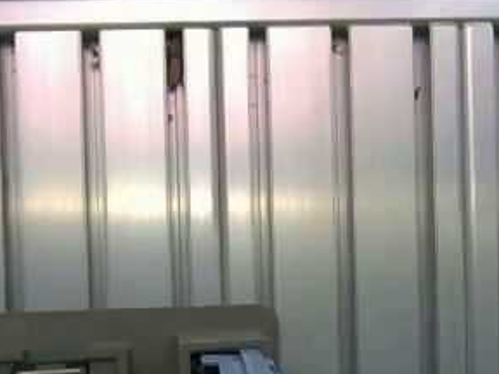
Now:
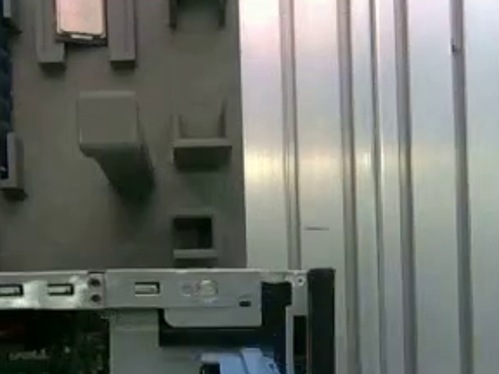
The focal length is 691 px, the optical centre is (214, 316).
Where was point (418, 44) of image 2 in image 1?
out of view
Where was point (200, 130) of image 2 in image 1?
out of view
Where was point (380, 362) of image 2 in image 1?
out of view
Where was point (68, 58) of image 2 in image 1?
out of view
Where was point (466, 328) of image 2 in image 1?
out of view
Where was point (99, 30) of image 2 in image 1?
out of view
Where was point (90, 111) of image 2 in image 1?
out of view
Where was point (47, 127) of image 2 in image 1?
out of view
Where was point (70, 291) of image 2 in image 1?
out of view
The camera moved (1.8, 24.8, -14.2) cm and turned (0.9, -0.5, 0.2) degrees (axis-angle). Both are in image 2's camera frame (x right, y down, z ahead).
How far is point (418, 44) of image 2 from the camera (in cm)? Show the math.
Match in image 1: out of view, so can't triangulate
Estimated depth ≈ 48.0 cm
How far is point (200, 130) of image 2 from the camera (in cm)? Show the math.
Match in image 1: out of view, so can't triangulate
Estimated depth ≈ 46.7 cm
